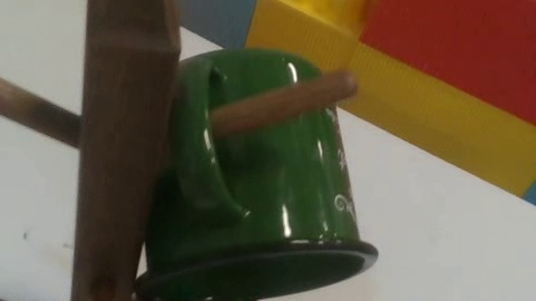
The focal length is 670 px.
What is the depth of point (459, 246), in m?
0.58
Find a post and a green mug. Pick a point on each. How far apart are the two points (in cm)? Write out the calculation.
Post: pixel (122, 153), depth ≈ 19.6 cm
Green mug: pixel (271, 197), depth ≈ 22.2 cm
Offset in the image plane ≈ 4.6 cm
Depth offset = 22.2 - 19.6 = 2.6 cm
Straight-line distance = sqrt(offset in the image plane^2 + depth offset^2) = sqrt(4.6^2 + 2.6^2) = 5.3 cm
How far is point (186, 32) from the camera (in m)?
0.66
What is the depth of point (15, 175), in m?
0.52
